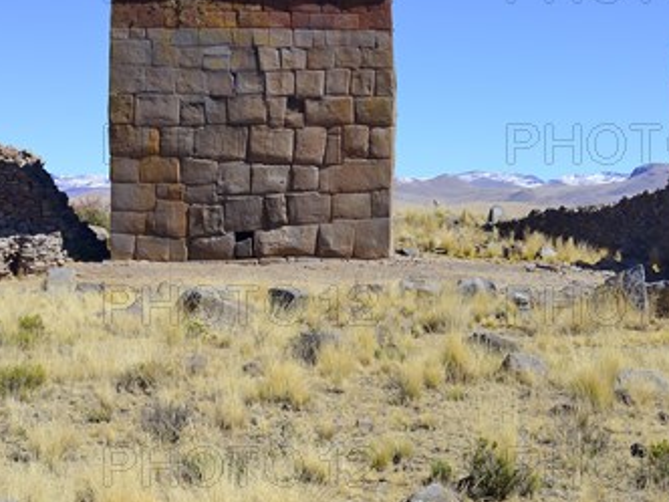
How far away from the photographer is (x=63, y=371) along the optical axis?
38.1 ft

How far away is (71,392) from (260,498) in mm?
3739

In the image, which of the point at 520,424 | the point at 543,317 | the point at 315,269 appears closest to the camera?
the point at 520,424

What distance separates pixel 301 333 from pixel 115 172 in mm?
6576

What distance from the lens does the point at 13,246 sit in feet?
61.4

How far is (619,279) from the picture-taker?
16220 millimetres

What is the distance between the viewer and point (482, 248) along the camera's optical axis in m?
23.8

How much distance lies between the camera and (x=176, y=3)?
1895cm

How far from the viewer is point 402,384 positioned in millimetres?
11496

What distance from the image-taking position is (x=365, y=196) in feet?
63.8

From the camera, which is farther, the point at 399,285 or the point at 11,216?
the point at 11,216

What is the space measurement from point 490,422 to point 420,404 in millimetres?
872

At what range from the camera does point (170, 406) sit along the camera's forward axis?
33.8 ft

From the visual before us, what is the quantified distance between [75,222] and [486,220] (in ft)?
34.3

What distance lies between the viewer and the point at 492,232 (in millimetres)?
26432

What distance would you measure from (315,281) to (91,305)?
3540mm

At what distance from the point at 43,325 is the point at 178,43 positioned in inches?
253

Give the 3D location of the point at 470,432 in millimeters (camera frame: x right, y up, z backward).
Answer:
(995, -1327, -10225)

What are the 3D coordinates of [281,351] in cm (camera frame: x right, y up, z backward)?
(-49, -91, -1260)

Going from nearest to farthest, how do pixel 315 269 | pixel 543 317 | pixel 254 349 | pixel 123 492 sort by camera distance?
pixel 123 492
pixel 254 349
pixel 543 317
pixel 315 269

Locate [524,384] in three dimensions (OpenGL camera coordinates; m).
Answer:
(1.61, -1.12, -11.78)

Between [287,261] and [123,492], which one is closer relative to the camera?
[123,492]

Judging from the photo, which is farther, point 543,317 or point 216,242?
point 216,242
